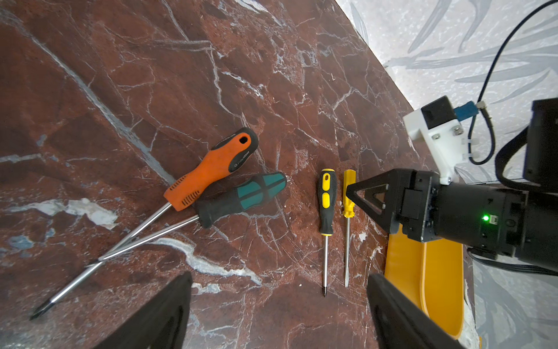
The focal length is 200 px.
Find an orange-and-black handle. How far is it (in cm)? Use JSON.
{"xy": [227, 155], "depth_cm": 18.1}
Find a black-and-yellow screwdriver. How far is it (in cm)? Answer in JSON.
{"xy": [328, 179], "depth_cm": 26.2}
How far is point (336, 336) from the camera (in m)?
0.261
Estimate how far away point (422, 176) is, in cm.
19.3
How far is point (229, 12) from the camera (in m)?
0.240
